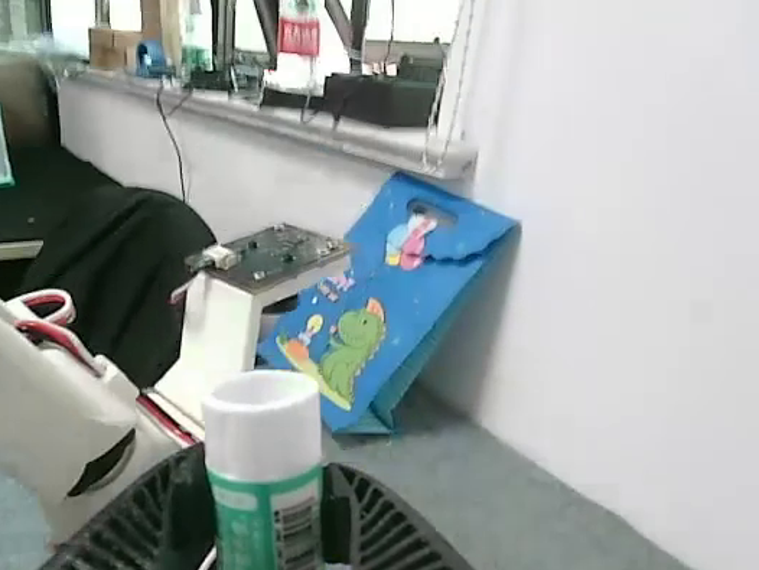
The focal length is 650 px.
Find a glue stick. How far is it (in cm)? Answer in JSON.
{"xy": [266, 536], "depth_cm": 11.1}
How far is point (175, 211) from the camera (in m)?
0.965
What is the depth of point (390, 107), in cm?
80.7
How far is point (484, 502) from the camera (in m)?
0.576
